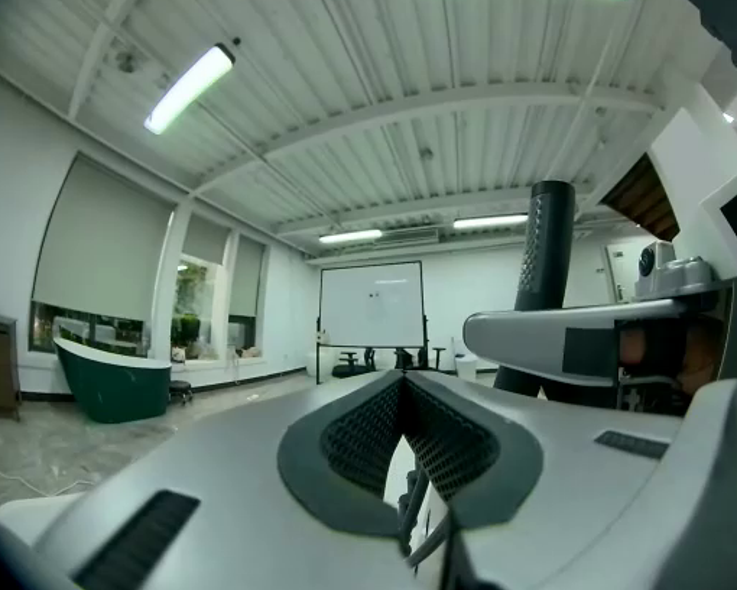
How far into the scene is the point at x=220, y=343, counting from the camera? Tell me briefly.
Close to 3.07 m.
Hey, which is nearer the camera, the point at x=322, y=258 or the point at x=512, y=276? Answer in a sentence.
The point at x=512, y=276 is closest.
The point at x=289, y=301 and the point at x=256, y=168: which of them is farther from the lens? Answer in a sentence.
The point at x=289, y=301, it's more distant.
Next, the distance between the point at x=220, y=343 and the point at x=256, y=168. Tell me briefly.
About 2.51 m.
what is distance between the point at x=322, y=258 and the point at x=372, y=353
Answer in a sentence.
It's about 2.58 m.
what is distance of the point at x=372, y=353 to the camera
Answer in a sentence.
I'd estimate 2.93 m.
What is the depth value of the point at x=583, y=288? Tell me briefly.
3.12 m from the camera.
